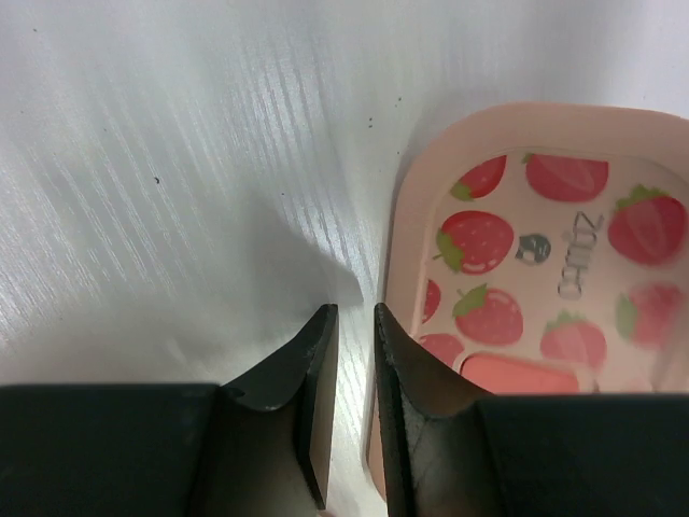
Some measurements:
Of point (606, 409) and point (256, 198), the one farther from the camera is point (256, 198).
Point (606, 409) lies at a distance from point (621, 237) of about 13.6 cm.
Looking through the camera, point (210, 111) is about 10.8 cm away.
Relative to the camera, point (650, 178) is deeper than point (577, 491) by 10.9 cm.
